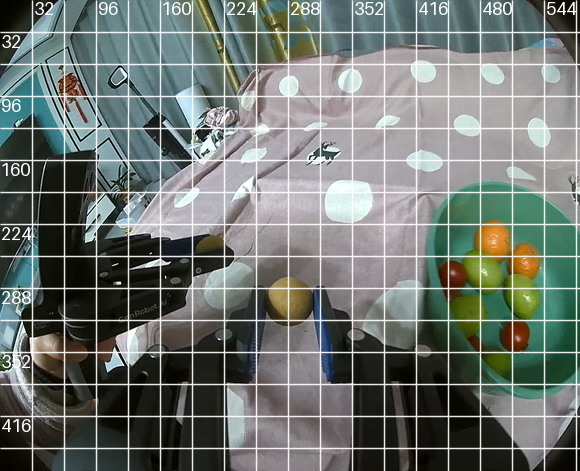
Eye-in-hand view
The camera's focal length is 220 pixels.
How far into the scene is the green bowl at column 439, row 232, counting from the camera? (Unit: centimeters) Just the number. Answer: 15.3
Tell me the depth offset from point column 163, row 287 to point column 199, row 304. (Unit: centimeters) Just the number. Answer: 14.6
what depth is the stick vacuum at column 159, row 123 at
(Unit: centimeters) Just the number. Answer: 110.6
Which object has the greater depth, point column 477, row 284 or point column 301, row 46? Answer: point column 301, row 46
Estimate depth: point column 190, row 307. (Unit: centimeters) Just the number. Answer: 25.6
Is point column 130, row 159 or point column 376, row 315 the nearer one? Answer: point column 376, row 315
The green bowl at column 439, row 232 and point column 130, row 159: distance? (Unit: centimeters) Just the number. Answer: 274.8
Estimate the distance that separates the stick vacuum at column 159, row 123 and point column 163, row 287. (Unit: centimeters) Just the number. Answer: 147.3
